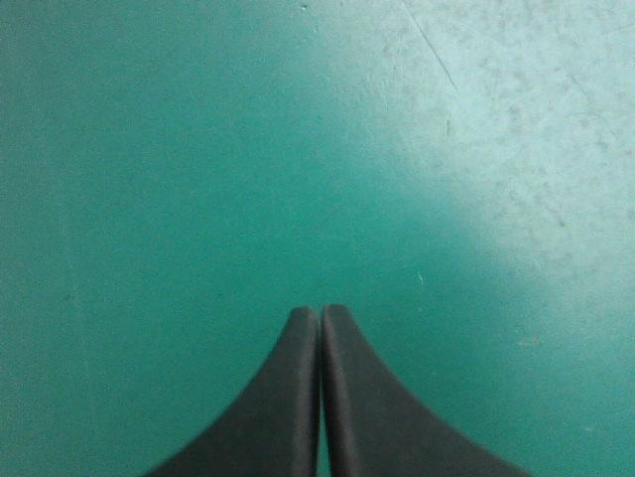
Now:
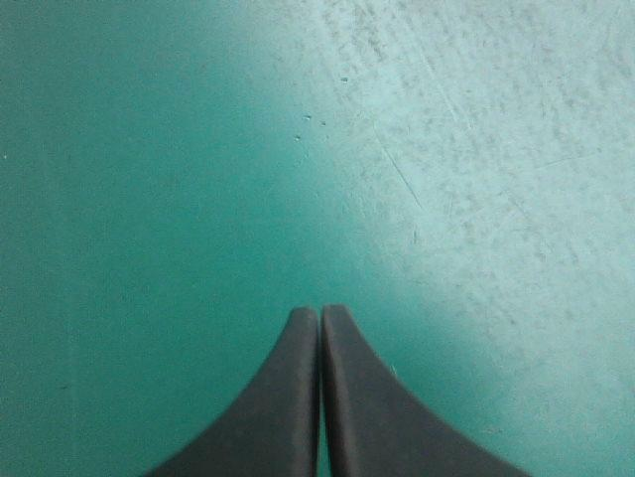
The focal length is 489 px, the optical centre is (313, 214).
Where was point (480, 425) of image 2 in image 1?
[517, 338]
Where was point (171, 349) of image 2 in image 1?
[170, 259]
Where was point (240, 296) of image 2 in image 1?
[244, 201]
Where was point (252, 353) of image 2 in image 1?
[260, 263]
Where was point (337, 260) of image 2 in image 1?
[355, 158]
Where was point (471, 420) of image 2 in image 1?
[507, 332]
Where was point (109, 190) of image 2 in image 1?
[85, 80]
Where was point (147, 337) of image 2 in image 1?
[143, 247]
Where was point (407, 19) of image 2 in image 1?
out of view
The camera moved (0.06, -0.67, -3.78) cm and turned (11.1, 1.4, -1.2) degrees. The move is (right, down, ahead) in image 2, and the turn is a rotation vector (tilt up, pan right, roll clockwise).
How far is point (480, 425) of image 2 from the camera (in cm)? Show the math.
Same point in image 1: (517, 338)
Lens distortion: small
With the camera's turn undone = (517, 338) rotated by (-11.1, -1.4, 1.2) degrees = (513, 448)
Disparity in x = 513 − 480 = 33 px
Pixels from centre = 513 − 313 = 200 px
Depth = (focal length × move right − pixels from centre × move ahead) ÷ disparity = (489 × 0.06 − 200 × (-3.78)) ÷ 33 = (29.34 − (-756)) ÷ 33 = 785.34 ÷ 33 = 23.8 cm
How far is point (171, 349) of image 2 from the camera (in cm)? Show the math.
Same point in image 1: (170, 259)
Lens distortion: small
With the camera's turn undone = (170, 259) rotated by (-11.1, -1.4, 1.2) degrees = (149, 355)
Disparity in x = 149 − 171 = -22 px
Pixels from centre = 149 − 313 = -164 px
Depth = (focal length × move right − pixels from centre × move ahead) ÷ disparity = (489 × 0.06 − (-164) × (-3.78)) ÷ (-22) = (29.34 − 619.92) ÷ (-22) = -590.58 ÷ (-22) = 26.8 cm
